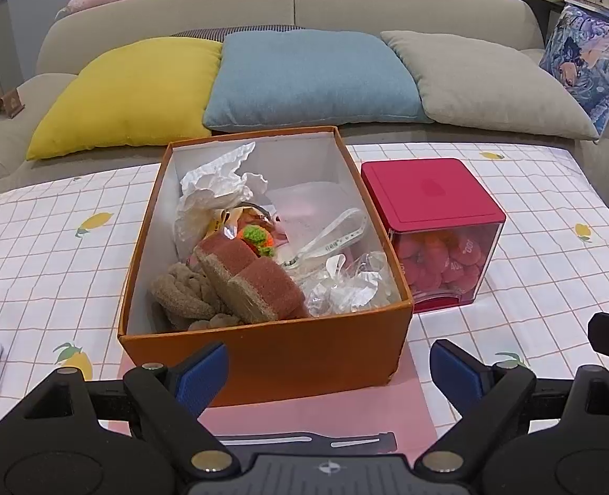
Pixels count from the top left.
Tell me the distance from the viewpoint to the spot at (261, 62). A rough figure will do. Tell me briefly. The depth of the spot at (261, 62) is 74 cm.
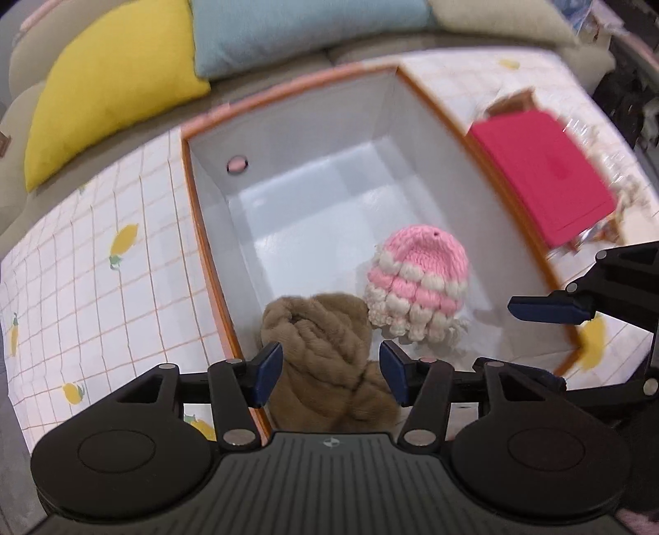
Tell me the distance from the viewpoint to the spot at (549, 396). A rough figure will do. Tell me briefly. The depth of the spot at (549, 396) is 7 cm.
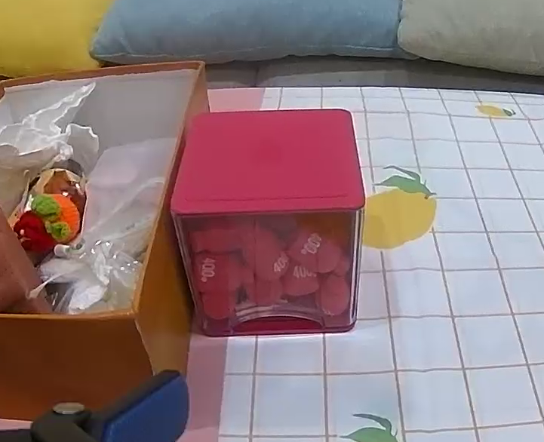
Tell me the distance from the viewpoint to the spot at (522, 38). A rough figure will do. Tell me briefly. The depth of the spot at (522, 38) is 65 cm.
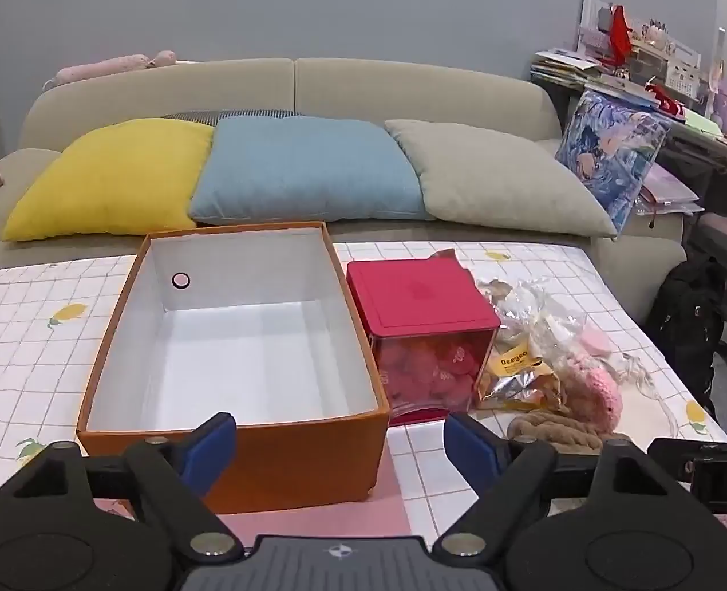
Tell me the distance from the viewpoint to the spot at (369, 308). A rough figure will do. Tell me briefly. The depth of the spot at (369, 308) is 36 cm.
